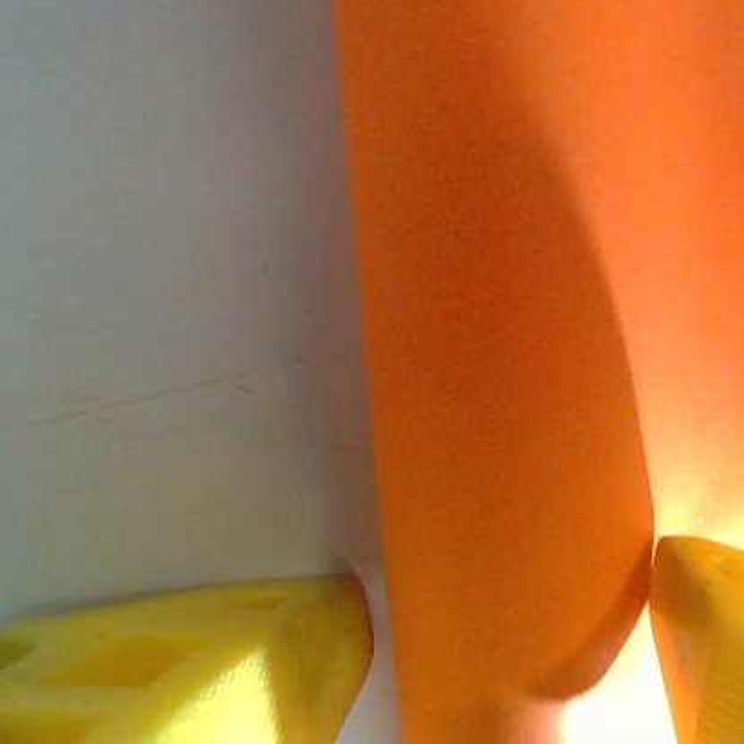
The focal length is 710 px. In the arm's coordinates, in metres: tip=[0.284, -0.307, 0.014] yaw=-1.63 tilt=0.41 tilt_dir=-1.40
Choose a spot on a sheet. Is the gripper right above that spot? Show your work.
Sheet: pixel (605, 239)
Going straight down, the gripper lands at: (473, 573)
Error right in the image ≈ 0.014 m
Error up in the image ≈ 0.045 m
Image right, in the arm's axes = (cos(yaw), sin(yaw)) = (cos(-1.63), sin(-1.63)) = (-0.059, -0.998)
Image up, in the arm's axes = (-sin(yaw), cos(yaw)) = (0.998, -0.059)
Move = error right × image right + error up × image up = 0.014 × (-0.059, -0.998) + 0.045 × (0.998, -0.059) = (0.044, -0.017) m
Target = tip + move = (0.284, -0.307) + (0.044, -0.017) = (0.328, -0.324) m
Length of the move = √(0.044² + (-0.017)²) = 0.047 m
Lined up (within 0.02 m)? 0.047 ≥ 0.02, so no
